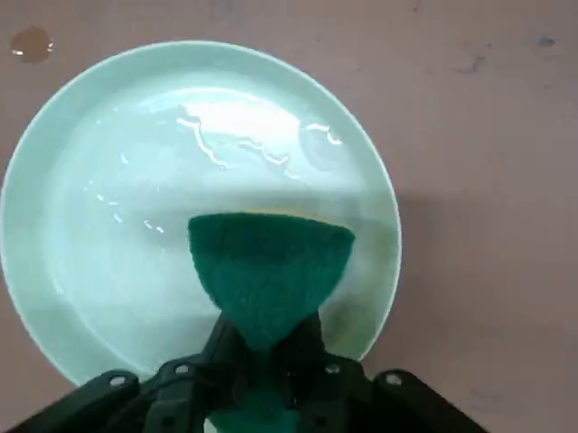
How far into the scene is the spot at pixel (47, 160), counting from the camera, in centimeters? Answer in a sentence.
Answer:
The spot at pixel (47, 160) sits 16.1 cm from the camera.
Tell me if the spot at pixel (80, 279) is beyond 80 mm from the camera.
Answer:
yes
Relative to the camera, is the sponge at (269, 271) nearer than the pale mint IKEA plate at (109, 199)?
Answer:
yes
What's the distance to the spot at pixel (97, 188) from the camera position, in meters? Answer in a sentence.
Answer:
The spot at pixel (97, 188) appears at a camera distance of 0.171 m.
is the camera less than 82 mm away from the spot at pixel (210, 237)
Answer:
no
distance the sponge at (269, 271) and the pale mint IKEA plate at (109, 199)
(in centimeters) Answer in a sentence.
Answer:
The 3D distance between the sponge at (269, 271) and the pale mint IKEA plate at (109, 199) comes to 9.9 cm.
